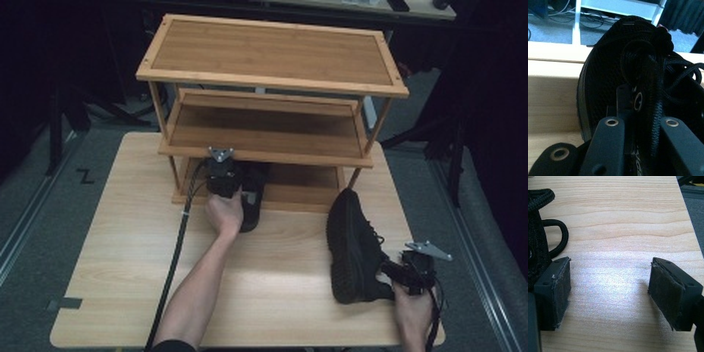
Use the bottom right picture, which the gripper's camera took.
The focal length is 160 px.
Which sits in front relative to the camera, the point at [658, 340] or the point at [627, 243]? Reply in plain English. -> Looks like the point at [658, 340].
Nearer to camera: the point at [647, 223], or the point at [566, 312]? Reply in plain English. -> The point at [566, 312] sits closer.
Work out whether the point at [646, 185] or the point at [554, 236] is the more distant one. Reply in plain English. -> The point at [646, 185] is farther.
